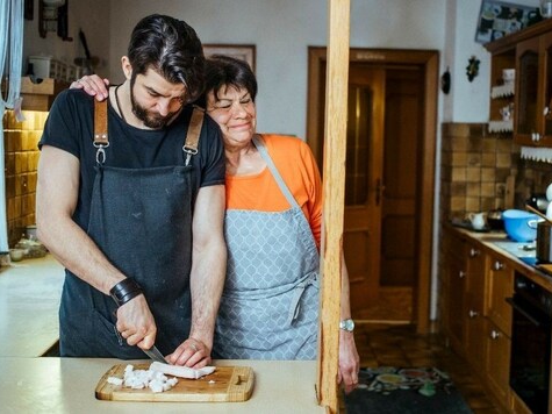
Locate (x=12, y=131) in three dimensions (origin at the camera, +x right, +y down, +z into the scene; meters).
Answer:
(-1.11, -0.32, 3.62)

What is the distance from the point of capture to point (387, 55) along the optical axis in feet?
19.6

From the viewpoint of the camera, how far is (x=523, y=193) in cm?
565

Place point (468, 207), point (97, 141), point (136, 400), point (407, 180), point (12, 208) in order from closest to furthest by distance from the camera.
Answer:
point (136, 400) → point (97, 141) → point (12, 208) → point (468, 207) → point (407, 180)

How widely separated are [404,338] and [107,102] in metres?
4.22

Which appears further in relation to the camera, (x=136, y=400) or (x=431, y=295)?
(x=431, y=295)

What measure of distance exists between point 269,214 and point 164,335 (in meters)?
0.43

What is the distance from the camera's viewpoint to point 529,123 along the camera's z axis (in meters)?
4.62

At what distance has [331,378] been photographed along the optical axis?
1719mm

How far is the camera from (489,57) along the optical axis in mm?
5705

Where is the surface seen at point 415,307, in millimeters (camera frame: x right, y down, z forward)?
(1035, 746, 6279)

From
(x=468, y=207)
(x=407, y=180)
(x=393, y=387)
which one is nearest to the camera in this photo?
(x=393, y=387)

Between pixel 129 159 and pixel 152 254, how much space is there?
0.80 feet

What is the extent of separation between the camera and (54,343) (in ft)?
8.32

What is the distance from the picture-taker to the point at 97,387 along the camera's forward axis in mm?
1800

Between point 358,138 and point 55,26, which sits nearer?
point 55,26

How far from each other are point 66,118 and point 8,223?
5.01ft

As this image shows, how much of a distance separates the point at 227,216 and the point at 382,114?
14.3 ft

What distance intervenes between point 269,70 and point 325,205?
176 inches

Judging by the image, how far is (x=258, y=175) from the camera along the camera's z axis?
238cm

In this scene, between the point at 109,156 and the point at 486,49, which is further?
the point at 486,49

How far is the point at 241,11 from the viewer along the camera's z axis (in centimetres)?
595

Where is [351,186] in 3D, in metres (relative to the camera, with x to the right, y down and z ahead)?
(0.58, -0.16, 6.55)
